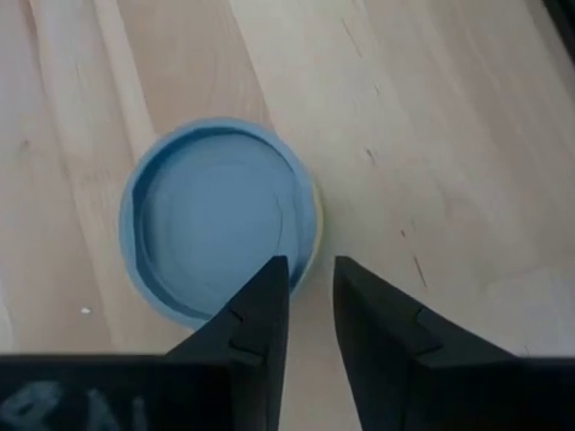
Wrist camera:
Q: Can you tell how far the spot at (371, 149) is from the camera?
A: The spot at (371, 149) has a depth from the camera of 14.2 cm.
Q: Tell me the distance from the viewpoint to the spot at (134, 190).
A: In camera coordinates, the spot at (134, 190) has a depth of 12.4 cm.
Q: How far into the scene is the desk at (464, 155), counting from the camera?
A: From the viewpoint of this photo, the desk at (464, 155) is 13.5 cm away.
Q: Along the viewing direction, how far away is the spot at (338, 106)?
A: The photo places the spot at (338, 106) at a depth of 14.5 cm.
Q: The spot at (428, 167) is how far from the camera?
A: The range from the camera to the spot at (428, 167) is 13.7 cm.
